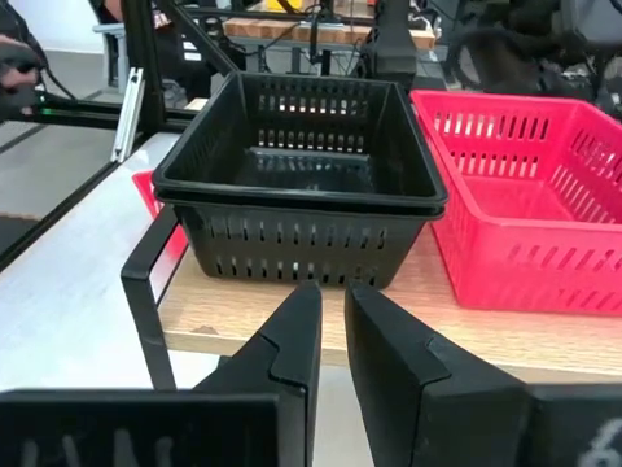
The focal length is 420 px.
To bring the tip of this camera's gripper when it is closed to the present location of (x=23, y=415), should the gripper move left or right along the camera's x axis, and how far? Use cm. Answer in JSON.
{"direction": "left", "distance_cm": 3.5}

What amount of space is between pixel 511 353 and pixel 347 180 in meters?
0.149

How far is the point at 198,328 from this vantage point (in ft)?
0.583

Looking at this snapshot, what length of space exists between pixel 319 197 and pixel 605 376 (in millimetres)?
132

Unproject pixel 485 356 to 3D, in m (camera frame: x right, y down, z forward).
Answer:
(0.070, 0.049, 0.173)

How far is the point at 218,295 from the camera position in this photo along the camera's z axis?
19.5cm

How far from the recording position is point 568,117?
0.901 feet

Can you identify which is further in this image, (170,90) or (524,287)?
(170,90)

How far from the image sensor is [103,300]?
0.394 meters

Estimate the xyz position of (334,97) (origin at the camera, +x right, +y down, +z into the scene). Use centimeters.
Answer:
(1.6, -8.8, 28.2)

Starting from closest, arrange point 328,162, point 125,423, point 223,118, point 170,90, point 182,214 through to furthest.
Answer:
point 125,423, point 182,214, point 223,118, point 328,162, point 170,90

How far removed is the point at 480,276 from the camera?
0.180m

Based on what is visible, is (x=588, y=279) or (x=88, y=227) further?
(x=88, y=227)

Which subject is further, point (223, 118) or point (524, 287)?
point (223, 118)

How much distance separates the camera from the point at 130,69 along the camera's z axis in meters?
0.659

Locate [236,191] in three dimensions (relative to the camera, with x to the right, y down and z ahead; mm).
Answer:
(-27, -15, 159)

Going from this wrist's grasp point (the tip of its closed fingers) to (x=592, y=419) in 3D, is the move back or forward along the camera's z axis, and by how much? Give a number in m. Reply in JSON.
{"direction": "back", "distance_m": 0.070}

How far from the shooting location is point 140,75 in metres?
0.652

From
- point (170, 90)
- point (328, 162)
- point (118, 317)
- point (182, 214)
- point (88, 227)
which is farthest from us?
point (170, 90)

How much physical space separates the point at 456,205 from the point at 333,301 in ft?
0.223

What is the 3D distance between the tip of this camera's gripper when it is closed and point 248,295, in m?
0.096

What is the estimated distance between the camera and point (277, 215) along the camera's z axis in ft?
0.533

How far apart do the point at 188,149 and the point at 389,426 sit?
15.0 centimetres

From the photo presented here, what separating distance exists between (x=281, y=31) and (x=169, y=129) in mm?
437

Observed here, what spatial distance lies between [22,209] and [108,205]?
100mm

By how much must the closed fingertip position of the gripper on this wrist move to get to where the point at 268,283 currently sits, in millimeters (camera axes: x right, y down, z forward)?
(-29, 3, 89)

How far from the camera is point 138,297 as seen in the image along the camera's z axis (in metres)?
0.163
